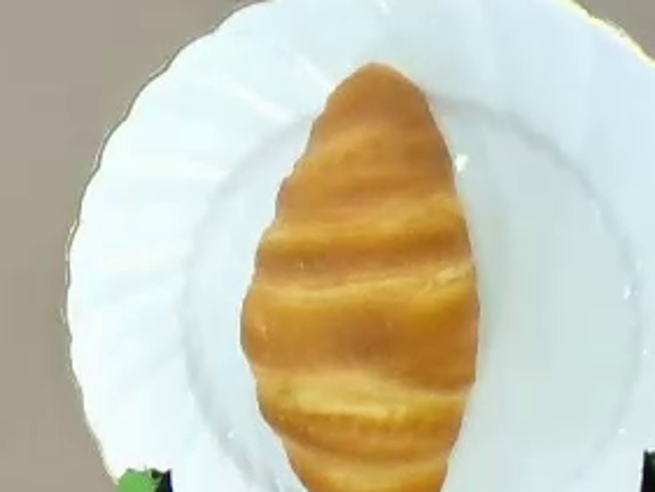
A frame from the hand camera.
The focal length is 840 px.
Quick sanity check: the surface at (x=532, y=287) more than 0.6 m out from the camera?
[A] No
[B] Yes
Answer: A
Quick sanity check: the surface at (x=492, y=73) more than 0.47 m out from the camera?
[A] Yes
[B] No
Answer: B
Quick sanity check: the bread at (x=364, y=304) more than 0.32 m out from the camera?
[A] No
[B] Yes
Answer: A
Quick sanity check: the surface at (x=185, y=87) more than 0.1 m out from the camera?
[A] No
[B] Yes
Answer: B
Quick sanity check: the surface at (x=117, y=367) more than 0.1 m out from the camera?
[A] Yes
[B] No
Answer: A
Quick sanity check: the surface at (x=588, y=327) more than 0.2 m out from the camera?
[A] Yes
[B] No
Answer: A
